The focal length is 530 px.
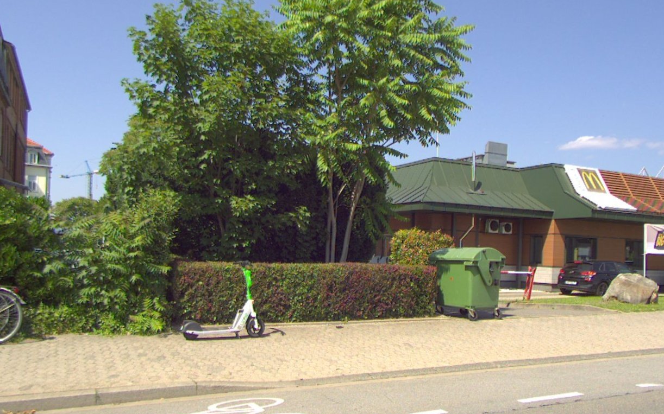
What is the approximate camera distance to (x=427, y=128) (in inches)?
422

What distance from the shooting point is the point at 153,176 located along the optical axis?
36.3 ft

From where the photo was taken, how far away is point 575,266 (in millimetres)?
21601

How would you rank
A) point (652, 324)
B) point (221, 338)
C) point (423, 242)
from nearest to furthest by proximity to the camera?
1. point (221, 338)
2. point (652, 324)
3. point (423, 242)

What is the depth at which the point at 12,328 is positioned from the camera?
690 cm

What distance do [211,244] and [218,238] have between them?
0.21 m

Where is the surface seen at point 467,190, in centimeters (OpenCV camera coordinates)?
(555, -62, 2252)

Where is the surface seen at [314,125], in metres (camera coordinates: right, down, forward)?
(-0.36, -1.55, 10.70)

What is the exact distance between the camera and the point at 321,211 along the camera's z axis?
12.6m

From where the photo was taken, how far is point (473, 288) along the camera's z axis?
10.9m

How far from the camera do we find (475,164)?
24400 millimetres

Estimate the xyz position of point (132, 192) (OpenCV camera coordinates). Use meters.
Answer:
(-3.42, -0.24, 9.07)

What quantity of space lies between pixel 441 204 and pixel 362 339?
13.4 m

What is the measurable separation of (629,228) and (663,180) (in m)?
3.28

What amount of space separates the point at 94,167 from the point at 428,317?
45.2 metres

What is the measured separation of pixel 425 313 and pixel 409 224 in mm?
11246

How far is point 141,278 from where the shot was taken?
8301 mm

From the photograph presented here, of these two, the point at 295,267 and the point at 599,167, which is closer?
the point at 295,267

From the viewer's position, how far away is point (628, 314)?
12157 mm

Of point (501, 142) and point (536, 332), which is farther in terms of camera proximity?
point (501, 142)

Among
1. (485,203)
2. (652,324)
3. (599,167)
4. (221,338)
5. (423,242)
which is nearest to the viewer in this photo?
(221,338)

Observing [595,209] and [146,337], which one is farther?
[595,209]

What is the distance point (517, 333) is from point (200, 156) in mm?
6481
